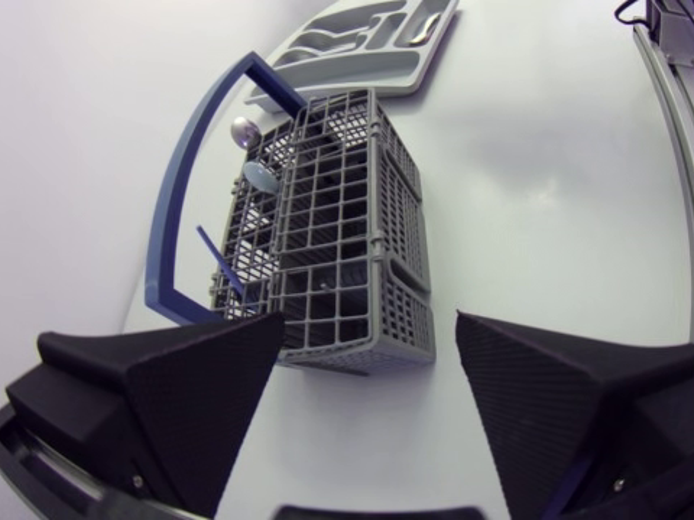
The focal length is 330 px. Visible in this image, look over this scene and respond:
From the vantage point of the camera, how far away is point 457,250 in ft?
0.94

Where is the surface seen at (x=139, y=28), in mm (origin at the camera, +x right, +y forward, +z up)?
(-504, 502, 516)

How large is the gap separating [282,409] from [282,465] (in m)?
0.06

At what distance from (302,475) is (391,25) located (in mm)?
672

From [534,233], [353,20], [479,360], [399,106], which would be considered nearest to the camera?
[479,360]

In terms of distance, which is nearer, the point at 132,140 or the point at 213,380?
the point at 213,380

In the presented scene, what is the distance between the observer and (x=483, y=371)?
8.3 centimetres

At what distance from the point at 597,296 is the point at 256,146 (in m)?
0.34

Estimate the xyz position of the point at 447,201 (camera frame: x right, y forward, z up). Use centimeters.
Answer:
(10.0, 31.3, 5.8)

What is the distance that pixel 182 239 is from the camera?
0.58 metres

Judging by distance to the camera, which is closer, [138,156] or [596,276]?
[596,276]

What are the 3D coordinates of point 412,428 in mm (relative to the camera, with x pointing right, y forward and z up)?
(52, 247, -143)

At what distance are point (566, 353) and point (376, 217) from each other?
0.16m

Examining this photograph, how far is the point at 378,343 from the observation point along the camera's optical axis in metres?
0.18

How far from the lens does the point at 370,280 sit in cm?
18.8

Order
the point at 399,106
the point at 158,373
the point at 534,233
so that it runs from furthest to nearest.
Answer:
the point at 399,106 > the point at 534,233 > the point at 158,373

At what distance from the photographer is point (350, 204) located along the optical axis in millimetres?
221

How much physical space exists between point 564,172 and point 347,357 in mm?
256

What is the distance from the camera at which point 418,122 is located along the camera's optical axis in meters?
0.38

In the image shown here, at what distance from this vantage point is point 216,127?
0.72 metres

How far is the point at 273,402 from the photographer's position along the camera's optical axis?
329mm

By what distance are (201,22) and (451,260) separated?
850 mm

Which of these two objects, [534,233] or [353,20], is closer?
[534,233]
